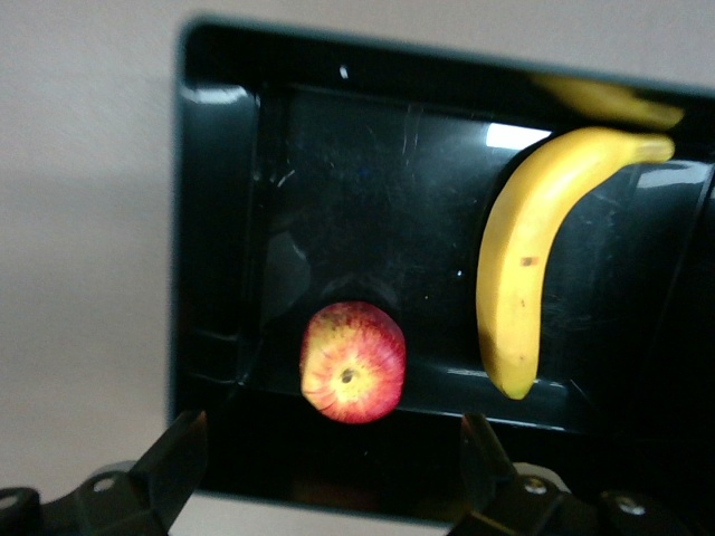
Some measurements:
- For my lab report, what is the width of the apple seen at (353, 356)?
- 0.061 metres.
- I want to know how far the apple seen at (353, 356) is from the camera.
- 0.250 metres.
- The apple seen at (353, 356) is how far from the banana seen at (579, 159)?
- 0.172 metres.
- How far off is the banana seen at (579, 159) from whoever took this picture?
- 0.246 metres.
